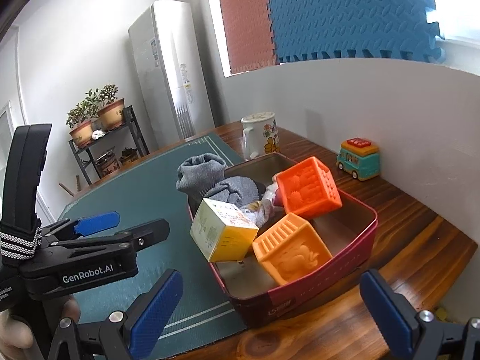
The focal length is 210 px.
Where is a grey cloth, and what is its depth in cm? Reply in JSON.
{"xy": [206, 176], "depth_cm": 26.2}
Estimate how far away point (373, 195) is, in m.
0.335
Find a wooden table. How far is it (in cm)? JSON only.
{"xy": [397, 215], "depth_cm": 28.6}
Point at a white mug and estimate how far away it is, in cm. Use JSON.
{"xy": [259, 135], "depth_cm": 47.4}
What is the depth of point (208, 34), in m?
1.118
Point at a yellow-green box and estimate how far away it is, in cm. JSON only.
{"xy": [220, 230], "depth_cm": 18.7}
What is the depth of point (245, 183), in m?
0.306
